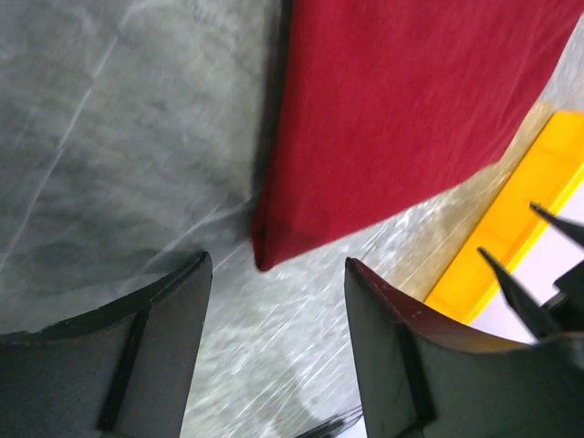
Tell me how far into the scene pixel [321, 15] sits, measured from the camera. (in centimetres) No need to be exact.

11

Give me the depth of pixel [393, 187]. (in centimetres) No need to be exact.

20

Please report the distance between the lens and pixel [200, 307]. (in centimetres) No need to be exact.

13

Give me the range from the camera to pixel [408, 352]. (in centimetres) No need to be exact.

7

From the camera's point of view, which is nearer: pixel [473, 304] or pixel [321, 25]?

pixel [321, 25]

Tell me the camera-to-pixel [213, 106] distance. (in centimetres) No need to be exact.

11

